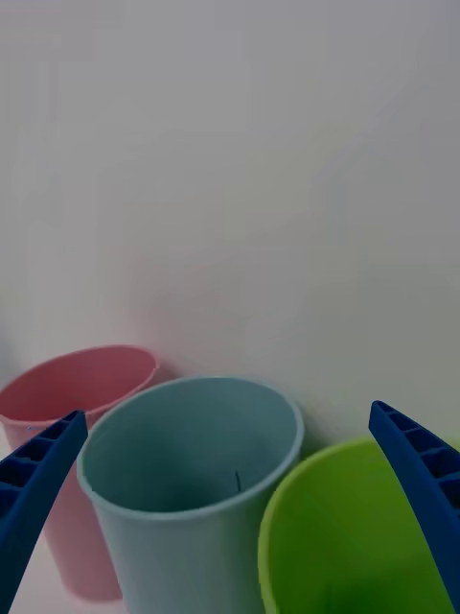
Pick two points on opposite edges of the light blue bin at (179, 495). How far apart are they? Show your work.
Real size ≈ 11.1 cm
Edge pixels: (88, 495), (269, 495)
Apparent size = 269 − 88 = 181 px
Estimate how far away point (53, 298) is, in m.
0.594
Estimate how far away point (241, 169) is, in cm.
29.4
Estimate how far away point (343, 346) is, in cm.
28.1
